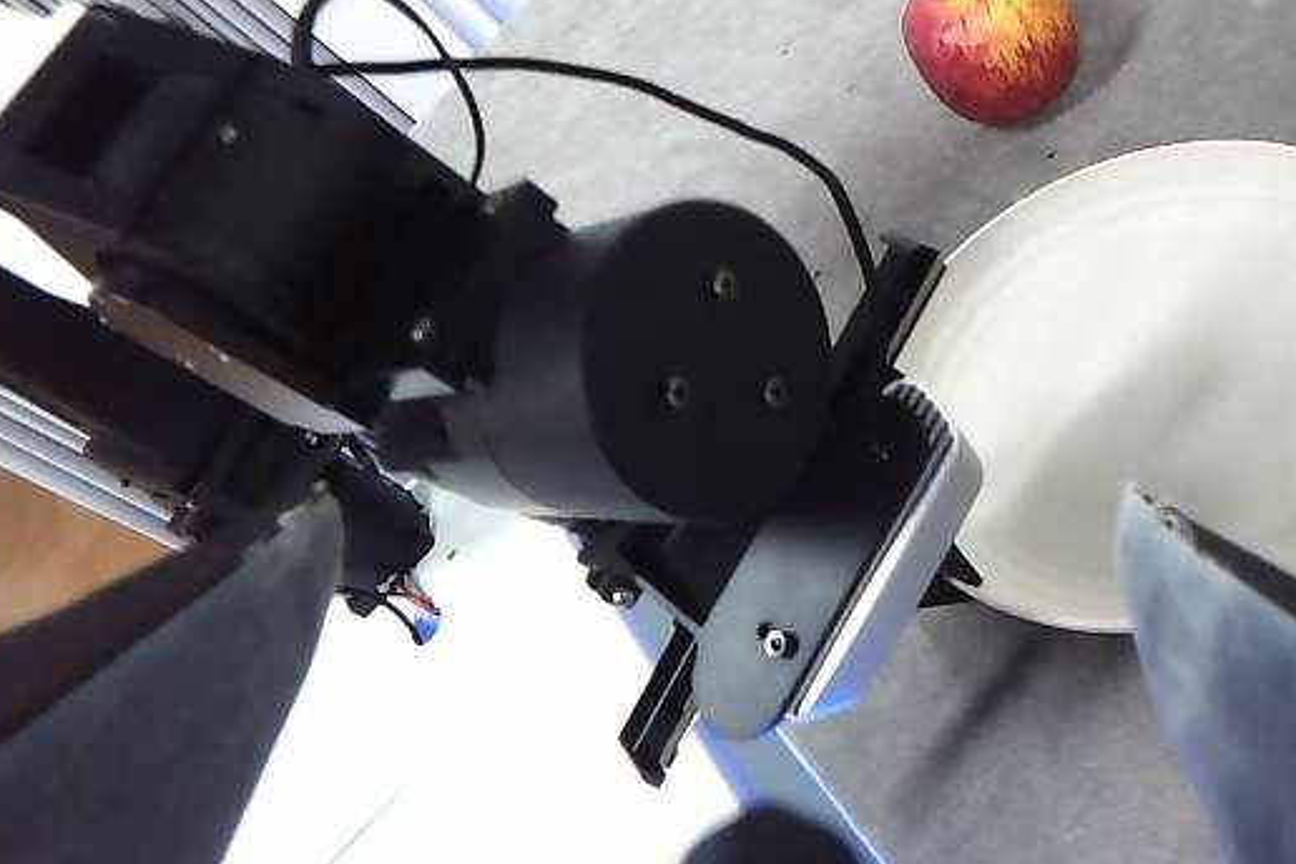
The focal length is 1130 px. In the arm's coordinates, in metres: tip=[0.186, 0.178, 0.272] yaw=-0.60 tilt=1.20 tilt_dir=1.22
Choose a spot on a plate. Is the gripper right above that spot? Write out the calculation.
Plate: at (1214, 362)
Going straight down, the gripper lands: below the image
Error right in the image ≈ 0.040 m
Error up in the image ≈ 0.185 m
Image right, in the arm's axes = (cos(yaw), sin(yaw)) = (cos(-0.60), sin(-0.60)) = (0.825, -0.565)
Image up, in the arm's axes = (-sin(yaw), cos(yaw)) = (0.565, 0.825)
Move = error right · image right + error up · image up = 0.040 · (0.825, -0.565) + 0.185 · (0.565, 0.825) = (0.138, 0.130) m
Target = tip + move = (0.186, 0.178) + (0.138, 0.130) = (0.324, 0.308) m
Length of the move = √(0.138² + 0.130²) = 0.190 m
Lined up (within 0.02 m)? 0.190 ≥ 0.02, so no
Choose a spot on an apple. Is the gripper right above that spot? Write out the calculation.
Apple: at (988, 33)
Going straight down, the gripper lands: below the image
Error right in the image ≈ 0.002 m
Error up in the image ≈ 0.337 m
Image right, in the arm's axes = (cos(yaw), sin(yaw)) = (cos(-0.60), sin(-0.60)) = (0.825, -0.565)
Image up, in the arm's axes = (-sin(yaw), cos(yaw)) = (0.565, 0.825)
Move = error right · image right + error up · image up = 0.002 · (0.825, -0.565) + 0.337 · (0.565, 0.825) = (0.192, 0.277) m
Target = tip + move = (0.186, 0.178) + (0.192, 0.277) = (0.378, 0.455) m
Length of the move = √(0.192² + 0.277²) = 0.337 m
Lined up (within 0.02 m)? 0.337 ≥ 0.02, so no
